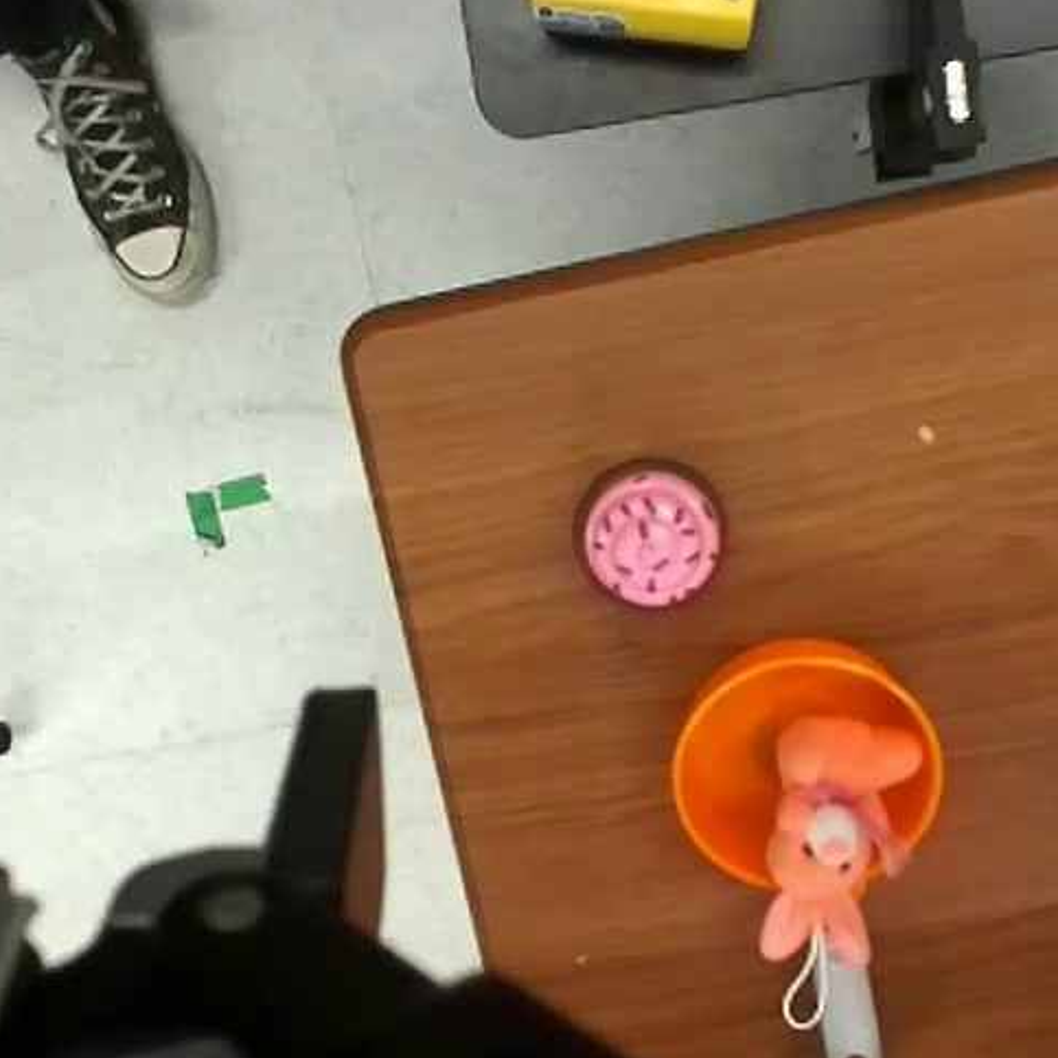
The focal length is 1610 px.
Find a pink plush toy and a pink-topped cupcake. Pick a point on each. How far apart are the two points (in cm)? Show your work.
Pink plush toy: at (820, 840), depth ~ 52.8 cm
Pink-topped cupcake: at (653, 535), depth ~ 50.8 cm
Difference across the image ~ 11.4 cm
Depth difference = 52.8 - 50.8 = 2.0 cm
Total distance = sqrt(difference across the image**2 + depth difference**2) = sqrt(11.4**2 + 2.0**2) = 11.6 cm
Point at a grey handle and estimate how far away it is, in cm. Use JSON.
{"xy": [848, 1030], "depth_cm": 55.9}
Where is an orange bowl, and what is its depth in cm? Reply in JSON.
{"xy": [730, 767], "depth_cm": 56.9}
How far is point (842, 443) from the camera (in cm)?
54.3
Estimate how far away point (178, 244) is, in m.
1.234
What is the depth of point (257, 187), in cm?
129.0
